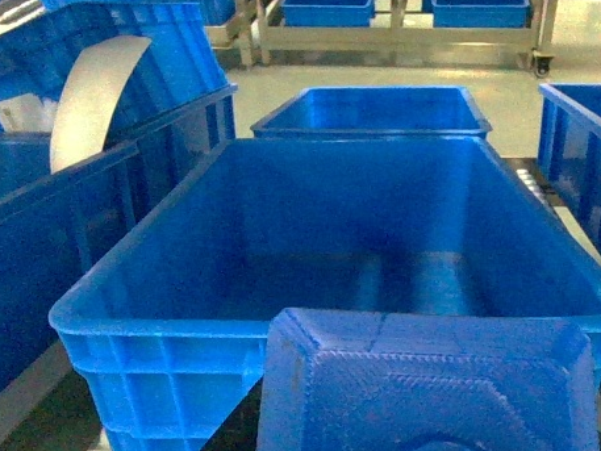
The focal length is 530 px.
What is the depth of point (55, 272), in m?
0.53
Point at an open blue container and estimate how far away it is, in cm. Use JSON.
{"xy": [155, 329], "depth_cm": 26.9}
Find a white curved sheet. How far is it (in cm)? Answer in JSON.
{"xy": [90, 97], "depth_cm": 62.2}
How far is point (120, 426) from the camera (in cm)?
31.2
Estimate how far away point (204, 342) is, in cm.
27.3
